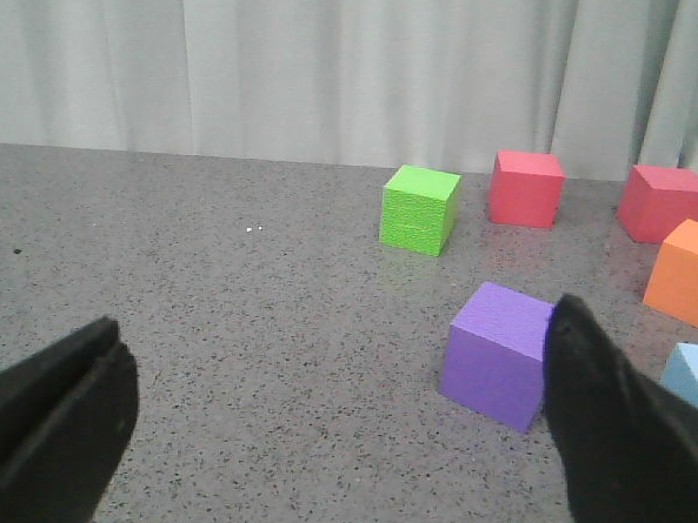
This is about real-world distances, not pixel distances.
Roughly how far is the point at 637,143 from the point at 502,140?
0.162m

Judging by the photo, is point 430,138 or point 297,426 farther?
point 430,138

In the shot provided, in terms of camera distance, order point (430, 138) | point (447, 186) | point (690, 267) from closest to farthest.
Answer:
point (690, 267), point (447, 186), point (430, 138)

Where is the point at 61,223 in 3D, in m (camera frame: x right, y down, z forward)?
(-0.278, -0.037, 0.565)

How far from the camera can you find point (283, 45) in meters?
0.653

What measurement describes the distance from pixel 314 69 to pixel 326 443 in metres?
0.461

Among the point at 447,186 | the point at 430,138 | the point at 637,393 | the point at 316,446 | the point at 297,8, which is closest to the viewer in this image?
the point at 637,393

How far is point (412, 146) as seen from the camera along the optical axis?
0.715 m

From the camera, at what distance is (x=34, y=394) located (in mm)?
74

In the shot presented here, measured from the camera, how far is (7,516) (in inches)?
2.68

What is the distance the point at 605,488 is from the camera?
8.6cm

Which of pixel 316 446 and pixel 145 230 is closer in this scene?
pixel 316 446

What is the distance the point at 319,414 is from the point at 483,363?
0.108 meters

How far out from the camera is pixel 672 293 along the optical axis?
1.540 ft

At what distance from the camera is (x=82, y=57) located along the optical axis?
0.677 metres

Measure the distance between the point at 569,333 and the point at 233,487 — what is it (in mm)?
274

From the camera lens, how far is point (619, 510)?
0.270 ft

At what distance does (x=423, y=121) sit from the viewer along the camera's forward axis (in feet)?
2.285

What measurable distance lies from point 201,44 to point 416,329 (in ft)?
1.395

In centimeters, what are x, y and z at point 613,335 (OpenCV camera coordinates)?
(20.6, 5.8, 45.3)

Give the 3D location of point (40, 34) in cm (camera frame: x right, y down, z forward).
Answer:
(-35.5, -26.2, 66.6)

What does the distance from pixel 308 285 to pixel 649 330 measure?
10.88 inches

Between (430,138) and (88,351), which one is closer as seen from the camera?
(88,351)
